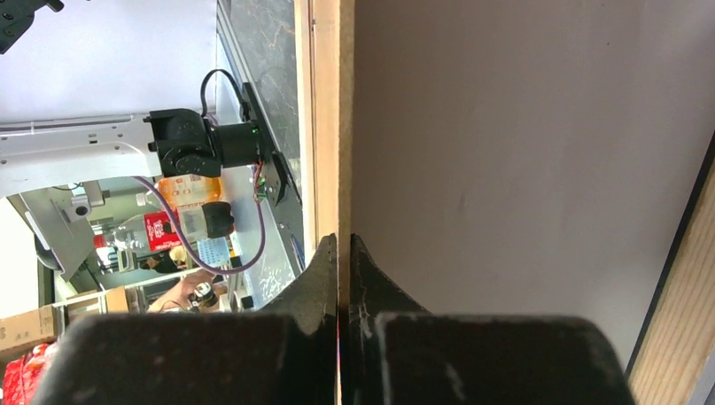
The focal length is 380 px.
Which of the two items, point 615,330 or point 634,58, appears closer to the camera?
point 634,58

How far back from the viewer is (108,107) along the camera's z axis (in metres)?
0.778

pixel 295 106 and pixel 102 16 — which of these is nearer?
pixel 295 106

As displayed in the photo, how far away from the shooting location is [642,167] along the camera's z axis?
5.58 inches

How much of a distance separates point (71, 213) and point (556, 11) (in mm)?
1052

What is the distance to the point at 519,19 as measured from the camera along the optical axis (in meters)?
0.173

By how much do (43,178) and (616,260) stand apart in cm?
55.8

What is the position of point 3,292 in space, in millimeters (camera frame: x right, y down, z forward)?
(-3319, 838, 3491)

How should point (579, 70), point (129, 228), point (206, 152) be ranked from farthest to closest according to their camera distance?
point (129, 228) → point (206, 152) → point (579, 70)

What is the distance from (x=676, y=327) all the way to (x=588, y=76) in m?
0.099

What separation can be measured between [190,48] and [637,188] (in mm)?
796

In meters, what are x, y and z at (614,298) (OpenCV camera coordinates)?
(0.106, 0.040, 0.160)

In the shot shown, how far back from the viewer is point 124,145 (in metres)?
0.463

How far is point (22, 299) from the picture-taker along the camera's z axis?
139.72 inches

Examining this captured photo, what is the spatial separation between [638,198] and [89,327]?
171mm

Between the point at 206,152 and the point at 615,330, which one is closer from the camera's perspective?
the point at 615,330

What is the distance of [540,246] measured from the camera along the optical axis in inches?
7.35

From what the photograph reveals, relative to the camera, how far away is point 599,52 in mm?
147

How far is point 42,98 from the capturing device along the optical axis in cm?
70.6

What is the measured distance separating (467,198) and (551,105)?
7.2 centimetres

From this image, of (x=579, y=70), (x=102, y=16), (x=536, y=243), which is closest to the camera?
(x=579, y=70)

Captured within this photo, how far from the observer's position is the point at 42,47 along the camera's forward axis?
632 mm

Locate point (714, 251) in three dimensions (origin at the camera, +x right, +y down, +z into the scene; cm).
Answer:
(11.8, 1.6, 12.8)
